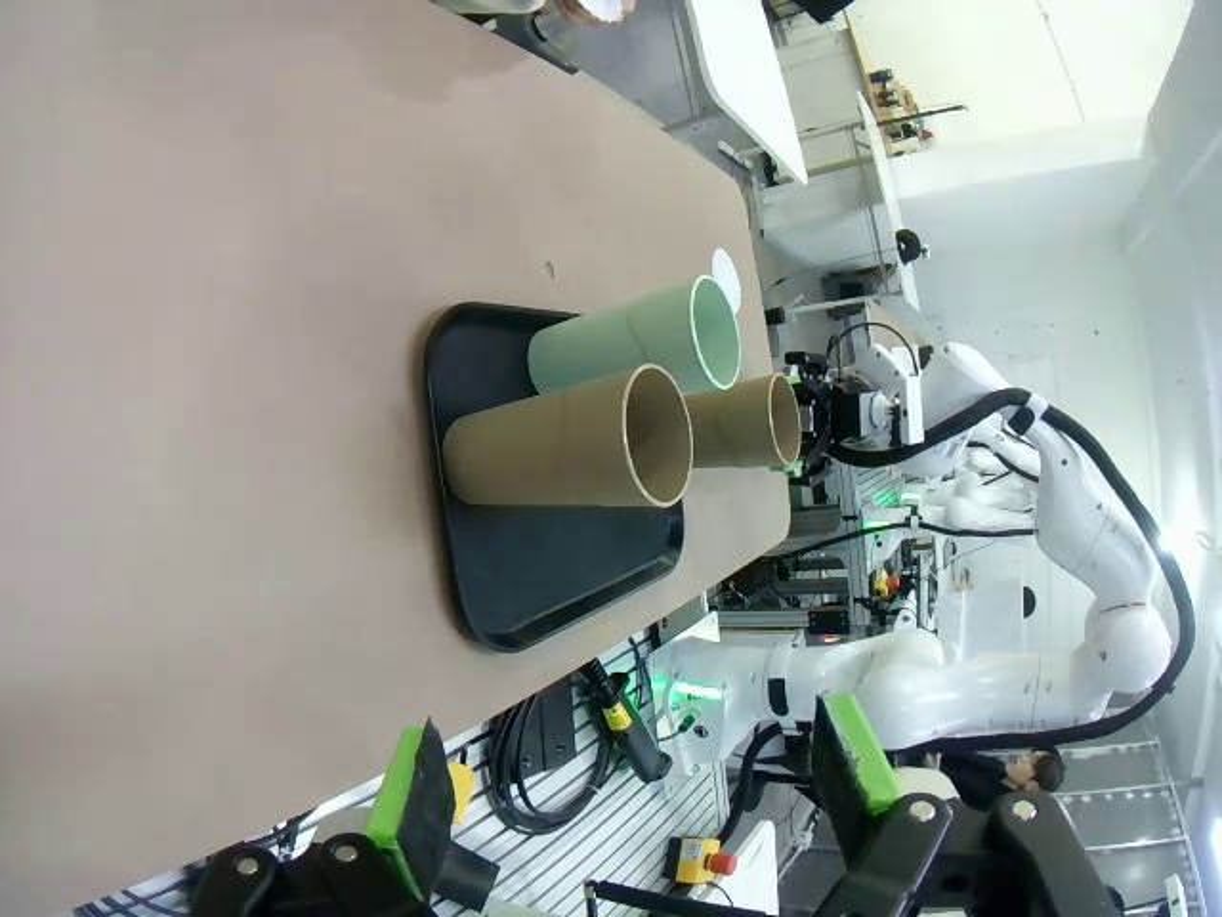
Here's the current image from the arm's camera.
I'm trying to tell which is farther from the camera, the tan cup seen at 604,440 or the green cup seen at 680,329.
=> Of the pair the tan cup seen at 604,440 and the green cup seen at 680,329, the one farther out is the green cup.
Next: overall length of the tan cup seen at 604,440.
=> The span of the tan cup seen at 604,440 along its longest direction is 16.9 cm.
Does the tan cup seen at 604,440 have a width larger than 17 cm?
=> no
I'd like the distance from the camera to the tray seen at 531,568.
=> The tray seen at 531,568 is at a depth of 54.8 cm.
